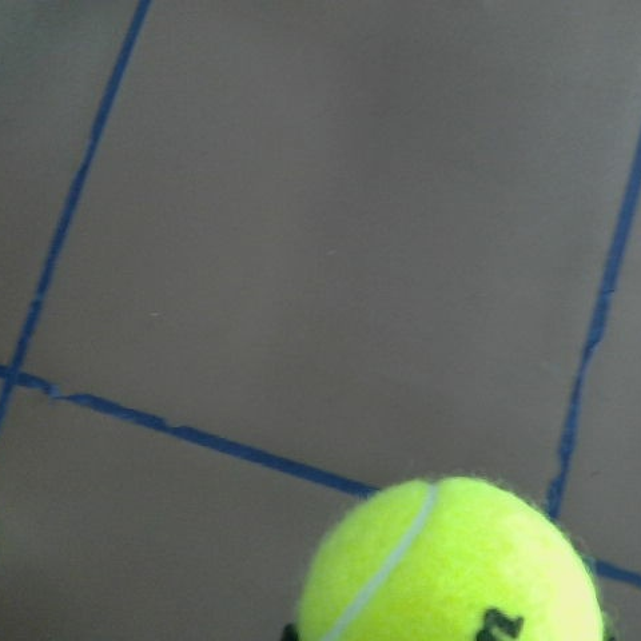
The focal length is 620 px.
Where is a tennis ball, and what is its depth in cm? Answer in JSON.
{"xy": [450, 560], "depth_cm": 12.3}
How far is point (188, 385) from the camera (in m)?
0.44
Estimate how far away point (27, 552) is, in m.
0.43
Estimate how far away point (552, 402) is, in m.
0.41
